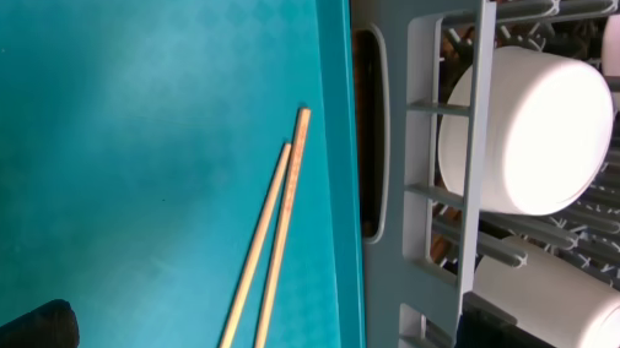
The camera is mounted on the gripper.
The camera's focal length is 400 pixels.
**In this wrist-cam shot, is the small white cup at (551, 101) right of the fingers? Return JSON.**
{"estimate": true}

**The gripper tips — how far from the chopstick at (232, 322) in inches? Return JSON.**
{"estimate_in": 8.3}

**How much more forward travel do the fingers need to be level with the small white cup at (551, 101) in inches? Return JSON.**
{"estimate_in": 6.2}

